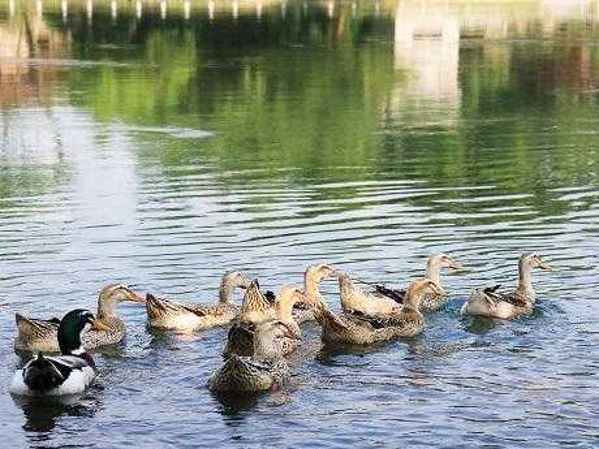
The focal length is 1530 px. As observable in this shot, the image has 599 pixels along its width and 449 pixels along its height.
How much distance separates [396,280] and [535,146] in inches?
677

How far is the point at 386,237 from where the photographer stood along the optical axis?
26.7 meters

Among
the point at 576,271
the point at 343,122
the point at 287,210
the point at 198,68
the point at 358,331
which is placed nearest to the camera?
the point at 358,331

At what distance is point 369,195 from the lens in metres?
31.6

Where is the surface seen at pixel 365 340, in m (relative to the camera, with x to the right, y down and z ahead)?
(0.83, 1.47, 19.48)

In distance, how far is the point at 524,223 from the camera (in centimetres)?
2822

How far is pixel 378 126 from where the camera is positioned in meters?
44.8

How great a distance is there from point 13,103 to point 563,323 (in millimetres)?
33270

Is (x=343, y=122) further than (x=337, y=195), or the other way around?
(x=343, y=122)

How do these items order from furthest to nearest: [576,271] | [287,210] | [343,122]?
[343,122] > [287,210] > [576,271]

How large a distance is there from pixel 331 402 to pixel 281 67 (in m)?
48.8

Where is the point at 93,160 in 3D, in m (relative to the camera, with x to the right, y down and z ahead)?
(-5.01, -1.55, 37.06)

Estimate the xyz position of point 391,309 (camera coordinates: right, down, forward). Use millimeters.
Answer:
(1263, 1165, 21120)

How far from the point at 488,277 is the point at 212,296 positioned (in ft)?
14.3

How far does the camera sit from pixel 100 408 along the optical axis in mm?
16744

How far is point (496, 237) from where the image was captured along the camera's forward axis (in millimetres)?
26807

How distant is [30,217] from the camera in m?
28.9

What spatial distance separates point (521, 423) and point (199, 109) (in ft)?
114

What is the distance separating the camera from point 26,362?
734 inches

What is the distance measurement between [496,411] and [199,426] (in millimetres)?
3198

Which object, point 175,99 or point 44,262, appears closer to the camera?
point 44,262

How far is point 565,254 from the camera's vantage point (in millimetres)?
25190

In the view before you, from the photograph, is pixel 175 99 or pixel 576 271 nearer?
pixel 576 271
